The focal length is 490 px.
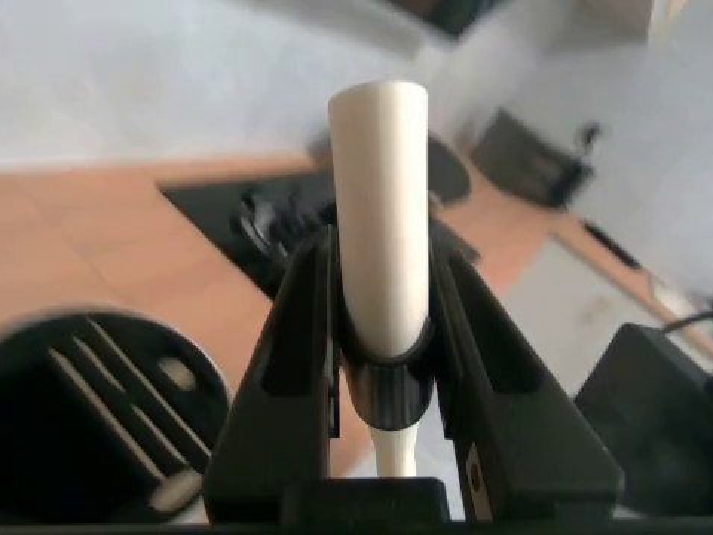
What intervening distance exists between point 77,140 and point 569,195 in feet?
5.38

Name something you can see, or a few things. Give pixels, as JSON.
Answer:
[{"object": "black cooktop", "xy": [272, 216]}]

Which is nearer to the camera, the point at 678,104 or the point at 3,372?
the point at 3,372

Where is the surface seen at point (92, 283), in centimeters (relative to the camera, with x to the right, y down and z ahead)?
(-32.3, 1.9, 58.5)

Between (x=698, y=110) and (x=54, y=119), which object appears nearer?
(x=54, y=119)

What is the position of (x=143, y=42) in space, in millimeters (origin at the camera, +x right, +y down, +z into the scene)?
(-285, -302, 642)

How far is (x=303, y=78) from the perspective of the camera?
0.90 metres

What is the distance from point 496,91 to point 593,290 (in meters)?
0.78

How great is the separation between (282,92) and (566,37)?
134.6 centimetres

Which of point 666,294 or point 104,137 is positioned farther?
point 666,294

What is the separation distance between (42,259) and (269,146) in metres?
0.50

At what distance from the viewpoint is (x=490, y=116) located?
1.90 meters

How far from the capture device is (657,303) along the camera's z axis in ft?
5.26

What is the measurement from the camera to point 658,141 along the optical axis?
5.573 ft

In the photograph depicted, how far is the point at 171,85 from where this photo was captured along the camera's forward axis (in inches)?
27.97

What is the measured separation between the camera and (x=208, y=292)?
2.153ft

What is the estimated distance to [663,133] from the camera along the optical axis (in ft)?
5.53

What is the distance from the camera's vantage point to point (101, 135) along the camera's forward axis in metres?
0.71
